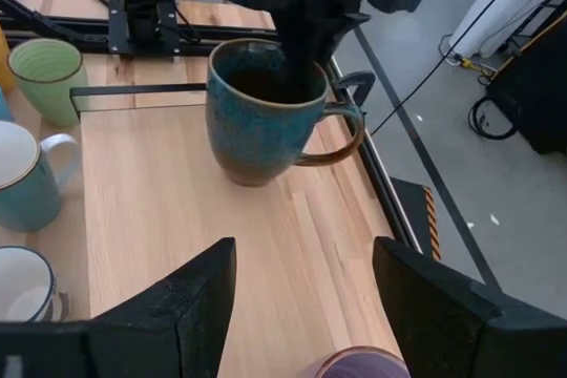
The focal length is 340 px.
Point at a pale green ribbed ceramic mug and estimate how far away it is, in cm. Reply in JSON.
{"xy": [46, 67], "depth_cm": 48.0}
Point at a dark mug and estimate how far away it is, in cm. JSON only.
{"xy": [266, 111], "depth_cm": 24.8}
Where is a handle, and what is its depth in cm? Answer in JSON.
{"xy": [59, 140], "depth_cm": 40.1}
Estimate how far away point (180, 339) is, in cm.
6.0
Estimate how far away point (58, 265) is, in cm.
42.3
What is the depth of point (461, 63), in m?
2.516
